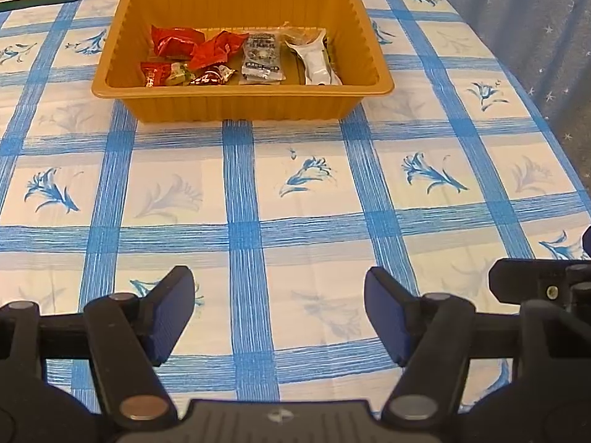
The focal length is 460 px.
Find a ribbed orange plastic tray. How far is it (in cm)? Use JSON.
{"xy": [210, 5], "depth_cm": 53.2}
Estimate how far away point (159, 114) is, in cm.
43.5
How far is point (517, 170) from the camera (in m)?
0.431
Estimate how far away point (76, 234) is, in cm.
36.0
